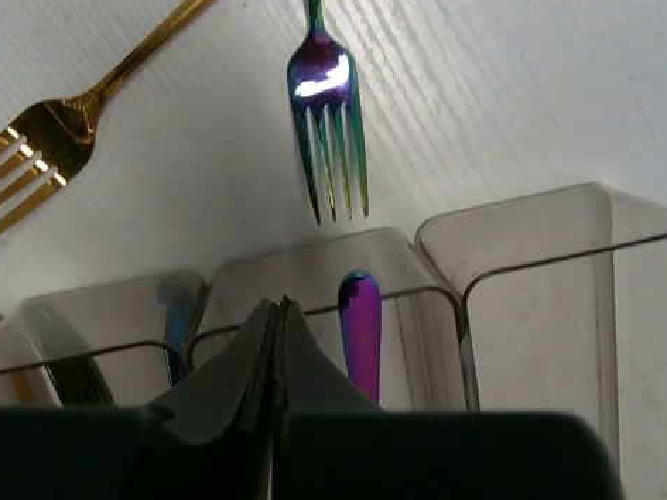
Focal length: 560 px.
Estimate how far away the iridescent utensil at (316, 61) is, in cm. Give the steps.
Physical size ≈ 2.1 cm
Edge pixels: (288, 65), (351, 58)
Apparent size = sqrt((351 - 288)^2 + (65 - 58)^2) = 63 px
Distance = focal length * physical size / apparent size = 560 * 2.1 / 63 = 18.7 cm
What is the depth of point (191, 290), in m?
0.201
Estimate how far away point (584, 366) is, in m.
0.231
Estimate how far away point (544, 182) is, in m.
0.205
